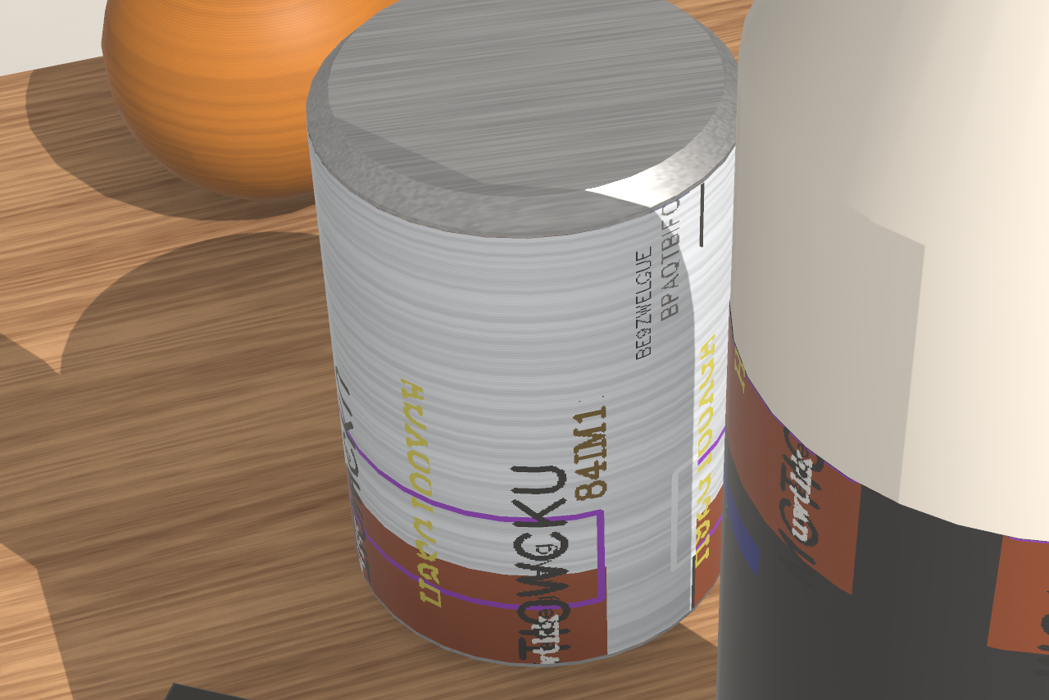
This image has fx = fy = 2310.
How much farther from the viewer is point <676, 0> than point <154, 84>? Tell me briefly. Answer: Point <676, 0> is more remote from the camera than point <154, 84> by 0.098 meters.
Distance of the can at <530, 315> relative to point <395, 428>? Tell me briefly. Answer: Measured point to point, point <395, 428> and the can at <530, 315> are 0.042 meters apart.
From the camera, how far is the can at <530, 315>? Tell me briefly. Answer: The z-distance from the camera to the can at <530, 315> is 0.370 meters.
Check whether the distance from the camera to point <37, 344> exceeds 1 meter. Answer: No.
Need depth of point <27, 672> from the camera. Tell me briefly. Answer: Point <27, 672> is at a depth of 0.435 meters.
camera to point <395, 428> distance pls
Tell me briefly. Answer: Measured from the camera, point <395, 428> is 0.399 meters away.
